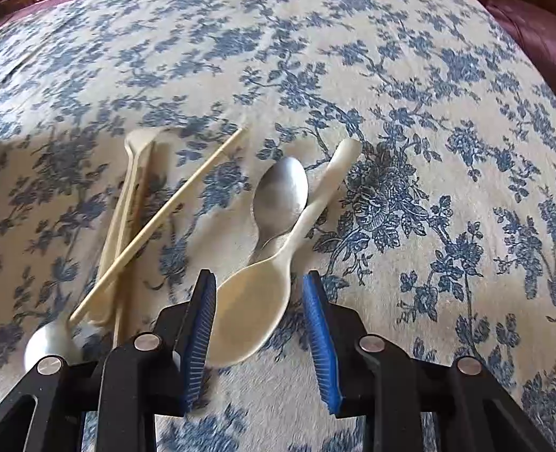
The nearer to the camera, of pixel [75, 203] and pixel [495, 106], is pixel [75, 203].
Of pixel [197, 251] and pixel [394, 379], the one sitting further away is pixel [197, 251].
Comparing pixel [422, 207] and pixel [44, 120], the smaller distance from the camera belongs to pixel [422, 207].
In this image, the depth of pixel [49, 210] is roughly 18.9 cm.
The straight-line distance between pixel [49, 210] and pixel [75, 203] is 2.4 cm.
